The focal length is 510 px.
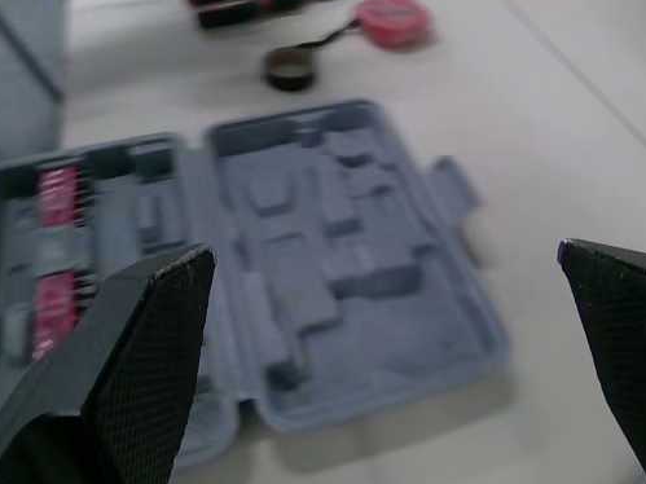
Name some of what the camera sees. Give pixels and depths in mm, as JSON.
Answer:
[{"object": "case", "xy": [317, 243], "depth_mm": 284}]

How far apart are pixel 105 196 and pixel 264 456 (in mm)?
183

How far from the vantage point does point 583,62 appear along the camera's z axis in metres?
0.397

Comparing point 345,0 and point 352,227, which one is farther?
point 345,0

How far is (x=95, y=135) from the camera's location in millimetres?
346

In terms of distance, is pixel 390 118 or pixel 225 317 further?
pixel 390 118

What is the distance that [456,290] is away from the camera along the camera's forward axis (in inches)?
10.36

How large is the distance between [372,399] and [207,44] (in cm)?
31.8

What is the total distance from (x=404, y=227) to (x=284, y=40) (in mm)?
217

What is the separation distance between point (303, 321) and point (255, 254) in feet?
0.165

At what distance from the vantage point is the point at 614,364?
83mm

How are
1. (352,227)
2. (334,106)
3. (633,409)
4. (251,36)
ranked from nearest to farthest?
(633,409) → (352,227) → (334,106) → (251,36)

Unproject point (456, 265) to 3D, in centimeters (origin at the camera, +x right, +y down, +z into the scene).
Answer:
(7.0, 1.2, 26.6)

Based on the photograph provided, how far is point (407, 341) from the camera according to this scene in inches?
9.89

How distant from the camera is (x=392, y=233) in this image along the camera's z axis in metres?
0.286

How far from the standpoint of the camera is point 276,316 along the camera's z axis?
0.255m

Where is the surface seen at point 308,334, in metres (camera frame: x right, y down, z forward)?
(-0.007, 0.045, 0.253)

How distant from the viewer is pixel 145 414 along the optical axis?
7.0 centimetres
